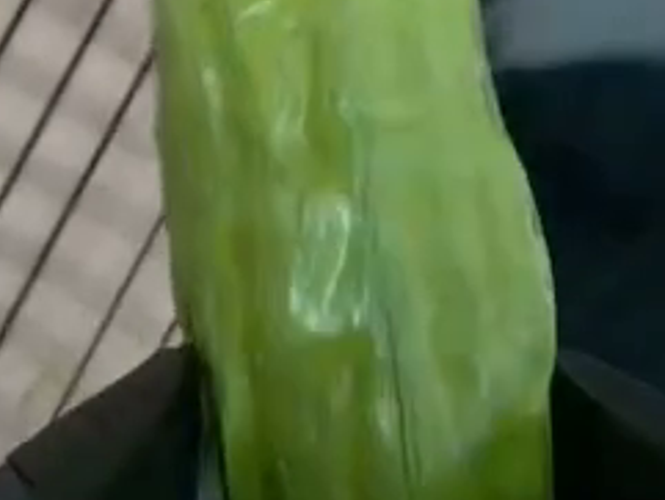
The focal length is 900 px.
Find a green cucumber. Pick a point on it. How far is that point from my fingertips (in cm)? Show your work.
Where the fingertips would meet: pixel (381, 396), depth ≈ 11.0 cm
Green cucumber: pixel (349, 233), depth ≈ 8.4 cm
Forward = object depth - fingertip depth = 8.4 - 11.0 = -2.6 cm
Right of the fingertips ≈ -0.5 cm
Down from the fingertips ≈ -2.0 cm
Straight-line distance = sqrt(forward^2 + right^2 + down^2) = sqrt((-2.6)^2 + (-0.5)^2 + (-2.0)^2) = 3.3 cm
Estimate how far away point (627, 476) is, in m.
0.082
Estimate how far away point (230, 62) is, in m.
0.087
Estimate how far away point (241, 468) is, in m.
0.088
